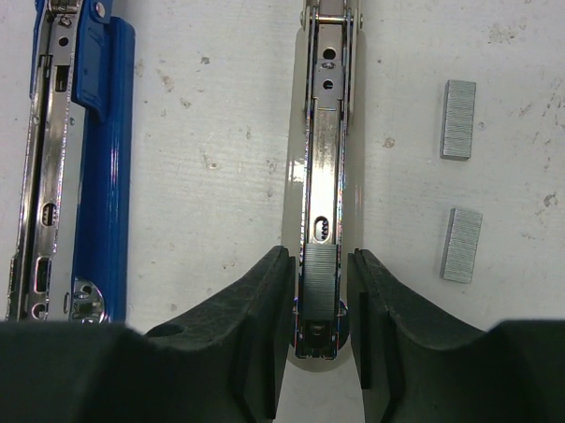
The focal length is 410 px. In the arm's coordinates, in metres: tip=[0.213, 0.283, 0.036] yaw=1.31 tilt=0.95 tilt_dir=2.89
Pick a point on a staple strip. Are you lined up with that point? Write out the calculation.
Staple strip: pixel (320, 274)
Going straight down, the gripper lands at: (320, 254)
Gap right in the picture ≈ 0.000 m
Gap up in the picture ≈ -0.007 m
Picture right, in the arm's axes = (cos(yaw), sin(yaw)) = (cos(1.31), sin(1.31)) = (0.258, 0.966)
Picture up, in the arm's axes = (-sin(yaw), cos(yaw)) = (-0.966, 0.258)
Move = gap right · picture right + gap up · picture up = 0.000 · (0.258, 0.966) + (-0.007) · (-0.966, 0.258) = (0.007, -0.002) m
Goal = tip + move = (0.213, 0.283) + (0.007, -0.002) = (0.220, 0.281) m
Length of the move = √(0.007² + (-0.002)²) = 0.007 m
Lined up (within 0.02 m)? 0.007 < 0.02, so yes
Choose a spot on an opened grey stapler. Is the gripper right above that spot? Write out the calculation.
Opened grey stapler: pixel (327, 122)
Going straight down, the gripper lands at: (320, 254)
Gap right in the picture ≈ 0.003 m
Gap up in the picture ≈ 0.051 m
Picture right, in the arm's axes = (cos(yaw), sin(yaw)) = (cos(1.31), sin(1.31)) = (0.258, 0.966)
Picture up, in the arm's axes = (-sin(yaw), cos(yaw)) = (-0.966, 0.258)
Move = gap right · picture right + gap up · picture up = 0.003 · (0.258, 0.966) + 0.051 · (-0.966, 0.258) = (-0.048, 0.016) m
Goal = tip + move = (0.213, 0.283) + (-0.048, 0.016) = (0.165, 0.299) m
Length of the move = √((-0.048)² + 0.016²) = 0.051 m
Lined up (within 0.02 m)? 0.051 ≥ 0.02, so no
